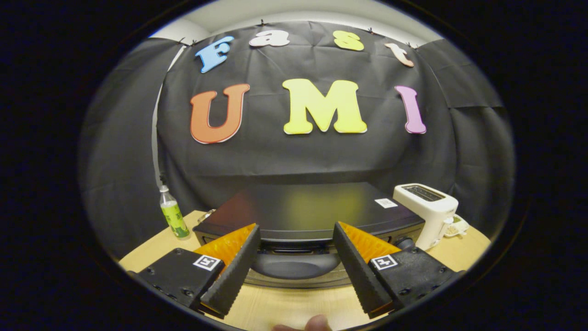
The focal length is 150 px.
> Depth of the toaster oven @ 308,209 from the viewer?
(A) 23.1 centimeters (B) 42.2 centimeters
A
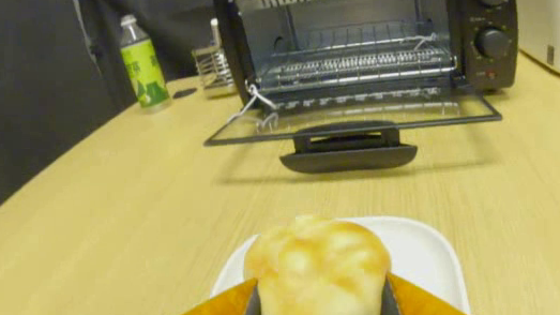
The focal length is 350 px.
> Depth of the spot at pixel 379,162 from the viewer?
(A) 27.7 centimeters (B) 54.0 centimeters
A
